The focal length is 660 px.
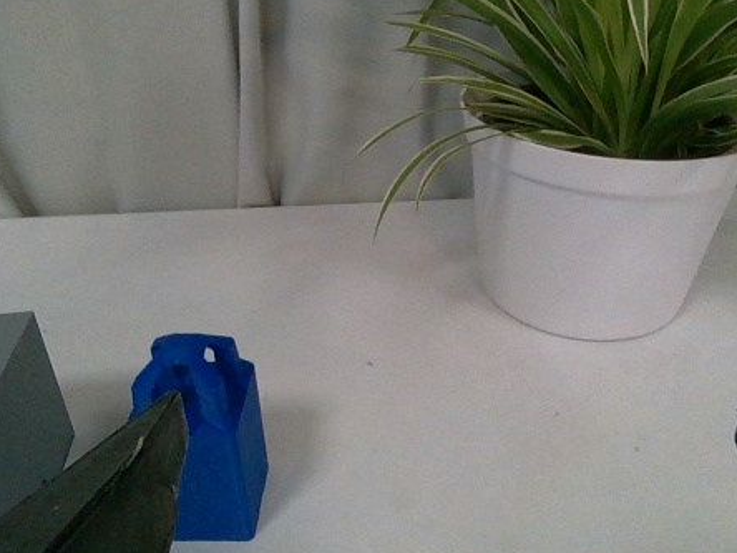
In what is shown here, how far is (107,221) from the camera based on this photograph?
59.2 centimetres

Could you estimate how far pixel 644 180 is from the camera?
1.116ft

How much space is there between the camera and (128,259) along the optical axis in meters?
0.532

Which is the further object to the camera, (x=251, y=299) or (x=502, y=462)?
(x=251, y=299)

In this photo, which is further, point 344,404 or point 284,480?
point 344,404

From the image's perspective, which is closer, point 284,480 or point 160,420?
point 160,420

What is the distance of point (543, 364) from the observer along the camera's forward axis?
16.16 inches

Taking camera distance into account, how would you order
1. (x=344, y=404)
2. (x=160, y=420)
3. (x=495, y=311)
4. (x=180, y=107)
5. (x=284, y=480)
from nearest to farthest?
(x=160, y=420)
(x=284, y=480)
(x=344, y=404)
(x=495, y=311)
(x=180, y=107)

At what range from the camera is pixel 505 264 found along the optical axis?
430mm

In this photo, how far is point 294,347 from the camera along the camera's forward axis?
43.1 cm

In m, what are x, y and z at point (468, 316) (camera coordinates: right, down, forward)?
(0.070, 0.027, 0.456)

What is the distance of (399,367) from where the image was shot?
412 millimetres

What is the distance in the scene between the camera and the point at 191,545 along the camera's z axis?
12.09 inches

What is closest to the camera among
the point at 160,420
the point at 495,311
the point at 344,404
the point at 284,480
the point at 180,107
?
the point at 160,420

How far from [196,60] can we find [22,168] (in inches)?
7.59

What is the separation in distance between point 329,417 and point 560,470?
12.8 centimetres

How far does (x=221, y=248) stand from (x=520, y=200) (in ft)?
0.863

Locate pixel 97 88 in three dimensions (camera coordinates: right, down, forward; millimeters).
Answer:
(-218, -151, 534)

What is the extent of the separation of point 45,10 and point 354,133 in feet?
0.834

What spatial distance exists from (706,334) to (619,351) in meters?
0.067

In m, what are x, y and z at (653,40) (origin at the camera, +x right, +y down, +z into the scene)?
(0.147, -0.122, 0.332)

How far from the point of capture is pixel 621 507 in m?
0.317

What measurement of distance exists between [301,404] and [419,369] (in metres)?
0.076
